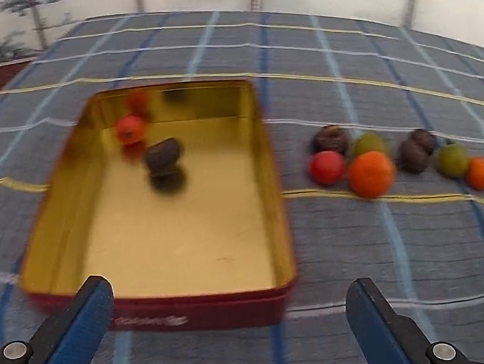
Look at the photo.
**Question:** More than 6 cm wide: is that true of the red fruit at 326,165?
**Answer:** no

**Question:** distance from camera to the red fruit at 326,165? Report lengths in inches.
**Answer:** approx. 11.2 in

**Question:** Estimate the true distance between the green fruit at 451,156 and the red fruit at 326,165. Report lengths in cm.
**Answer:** approx. 14.1 cm

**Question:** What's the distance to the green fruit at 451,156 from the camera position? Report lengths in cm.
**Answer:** approx. 28.6 cm

